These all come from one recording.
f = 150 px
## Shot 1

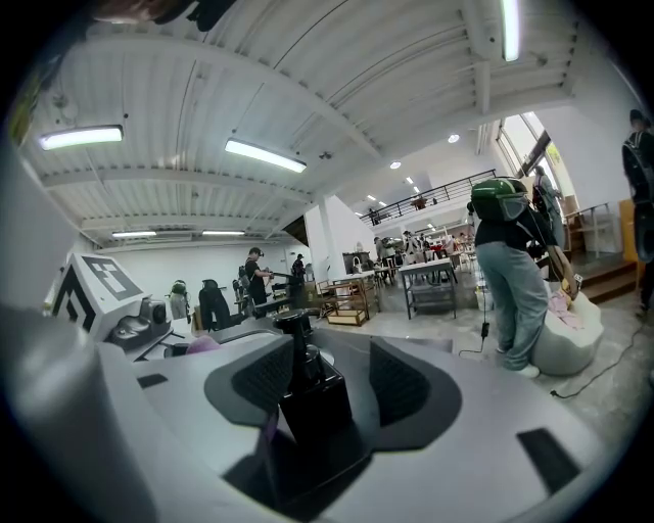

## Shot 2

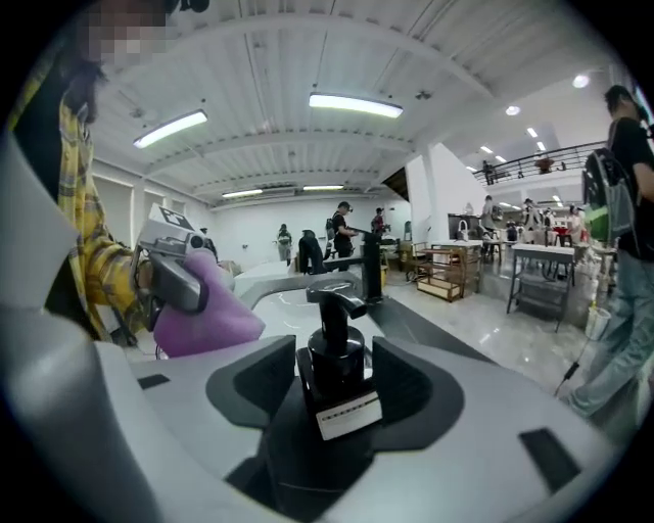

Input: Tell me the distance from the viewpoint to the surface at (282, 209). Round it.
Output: approx. 506 centimetres
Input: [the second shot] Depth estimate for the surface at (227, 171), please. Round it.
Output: approx. 308 centimetres
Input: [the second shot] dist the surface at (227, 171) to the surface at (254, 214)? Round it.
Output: approx. 197 centimetres
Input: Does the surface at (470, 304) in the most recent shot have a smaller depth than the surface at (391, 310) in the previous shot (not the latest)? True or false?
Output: true
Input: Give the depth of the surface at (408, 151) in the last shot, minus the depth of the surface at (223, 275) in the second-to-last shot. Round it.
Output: -156 centimetres
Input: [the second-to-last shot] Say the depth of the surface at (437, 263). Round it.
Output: approx. 183 centimetres
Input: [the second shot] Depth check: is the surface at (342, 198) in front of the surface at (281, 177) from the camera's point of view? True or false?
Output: false
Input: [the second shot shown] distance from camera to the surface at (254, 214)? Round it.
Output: approx. 496 centimetres
